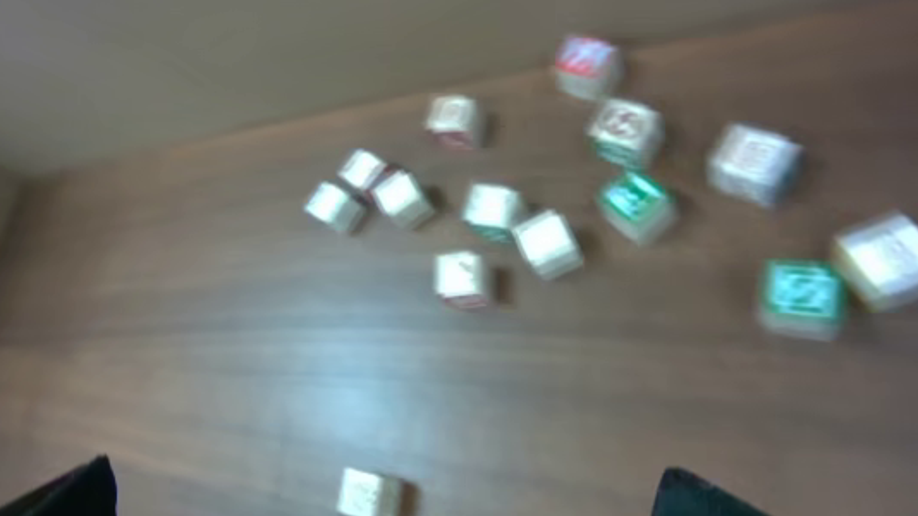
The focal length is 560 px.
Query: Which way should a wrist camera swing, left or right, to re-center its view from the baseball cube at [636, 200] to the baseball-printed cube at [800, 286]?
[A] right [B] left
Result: [A] right
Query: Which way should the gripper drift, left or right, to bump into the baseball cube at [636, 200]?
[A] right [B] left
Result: [A] right
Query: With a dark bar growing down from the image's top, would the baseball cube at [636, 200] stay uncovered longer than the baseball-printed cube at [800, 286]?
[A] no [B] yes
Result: [A] no
